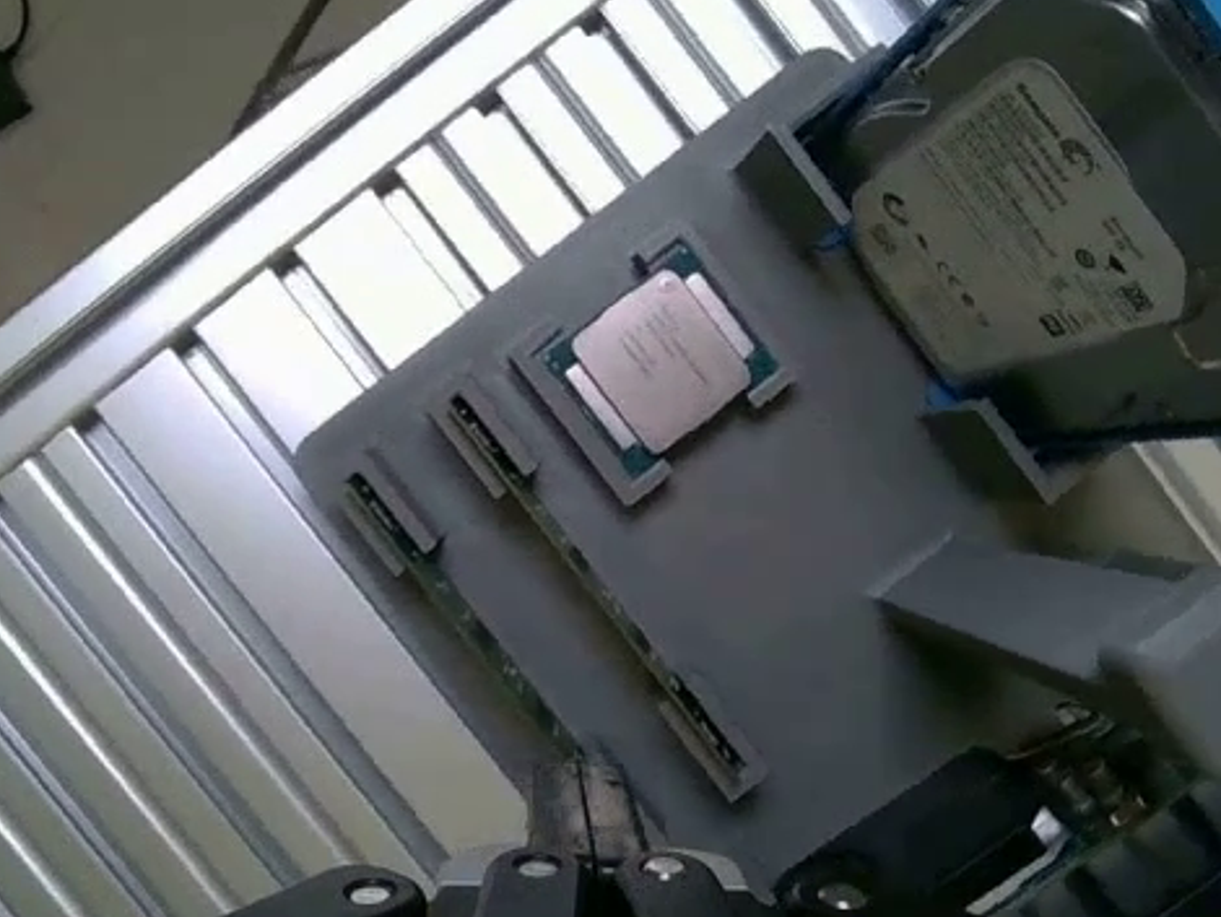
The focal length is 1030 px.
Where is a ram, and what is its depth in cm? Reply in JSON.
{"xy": [492, 648], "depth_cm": 30.1}
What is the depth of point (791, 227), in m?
0.301
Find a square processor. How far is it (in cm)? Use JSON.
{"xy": [661, 364], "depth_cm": 29.6}
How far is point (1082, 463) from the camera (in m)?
0.272
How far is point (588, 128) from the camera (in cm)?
31.9
